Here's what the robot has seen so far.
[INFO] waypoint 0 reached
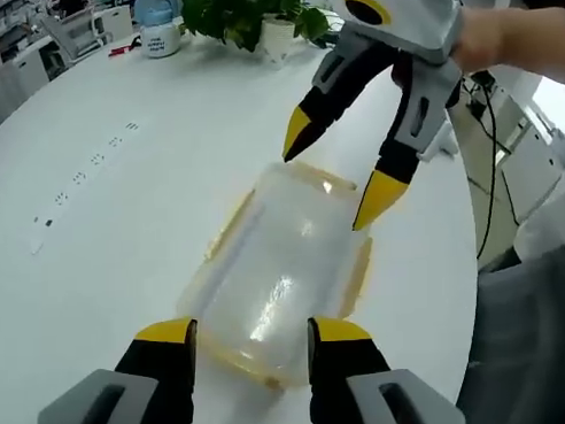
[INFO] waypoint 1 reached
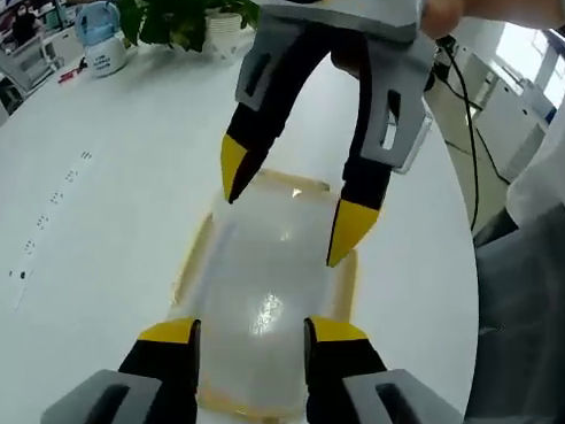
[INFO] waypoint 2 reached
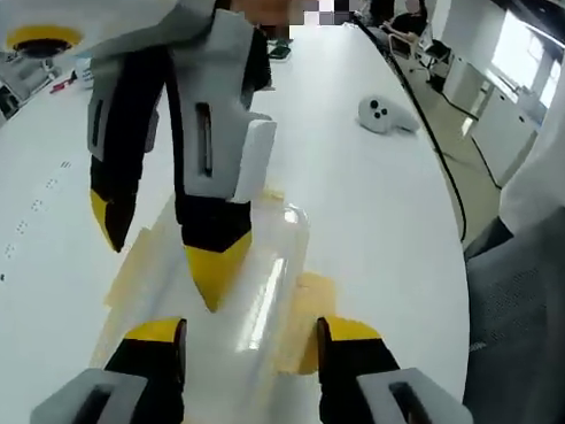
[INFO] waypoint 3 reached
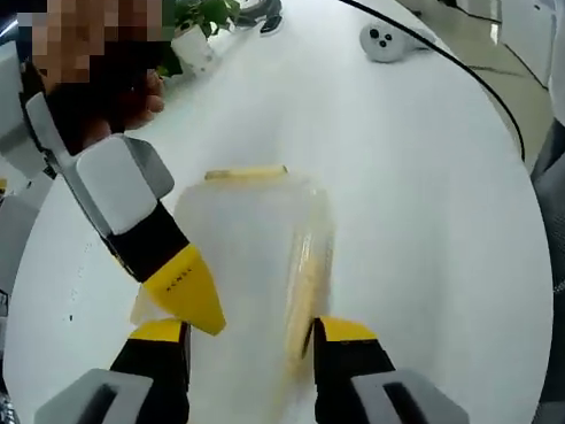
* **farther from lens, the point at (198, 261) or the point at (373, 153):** The point at (373, 153)
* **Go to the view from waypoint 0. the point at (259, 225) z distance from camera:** 267 mm
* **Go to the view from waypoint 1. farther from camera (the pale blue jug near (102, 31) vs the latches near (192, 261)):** The pale blue jug
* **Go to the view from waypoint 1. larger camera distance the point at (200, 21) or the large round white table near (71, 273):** The point at (200, 21)
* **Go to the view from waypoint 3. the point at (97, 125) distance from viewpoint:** 66 mm
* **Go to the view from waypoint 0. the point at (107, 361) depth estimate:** 157 mm
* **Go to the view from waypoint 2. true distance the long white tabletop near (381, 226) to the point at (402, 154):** 164 mm
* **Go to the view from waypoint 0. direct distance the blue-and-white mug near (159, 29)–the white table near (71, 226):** 540 mm
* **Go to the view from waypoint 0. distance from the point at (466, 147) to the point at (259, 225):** 2830 mm
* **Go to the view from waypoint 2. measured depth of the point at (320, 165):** 313 mm
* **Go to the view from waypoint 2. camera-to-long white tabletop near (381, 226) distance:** 267 mm
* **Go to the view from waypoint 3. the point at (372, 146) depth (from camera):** 229 mm
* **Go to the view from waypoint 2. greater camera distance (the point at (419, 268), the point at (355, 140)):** The point at (355, 140)
